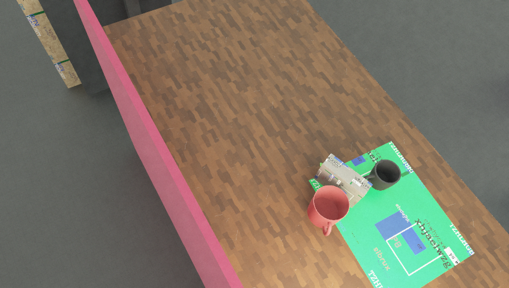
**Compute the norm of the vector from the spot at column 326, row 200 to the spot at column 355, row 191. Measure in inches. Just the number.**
4.1

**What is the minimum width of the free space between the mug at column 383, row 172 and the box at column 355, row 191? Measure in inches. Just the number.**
0.9

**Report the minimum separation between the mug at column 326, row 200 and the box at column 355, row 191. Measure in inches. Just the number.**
0.7

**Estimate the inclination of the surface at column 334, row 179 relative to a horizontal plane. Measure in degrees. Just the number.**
90

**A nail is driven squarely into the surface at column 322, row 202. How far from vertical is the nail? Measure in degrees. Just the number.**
0

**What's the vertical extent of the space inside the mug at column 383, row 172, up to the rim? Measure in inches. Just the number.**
2.6

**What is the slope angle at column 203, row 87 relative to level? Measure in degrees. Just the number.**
0

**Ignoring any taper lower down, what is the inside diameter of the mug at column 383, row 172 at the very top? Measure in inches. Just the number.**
2.7

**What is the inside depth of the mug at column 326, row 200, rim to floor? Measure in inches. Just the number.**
3.3

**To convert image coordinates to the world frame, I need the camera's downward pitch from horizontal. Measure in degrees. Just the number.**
62

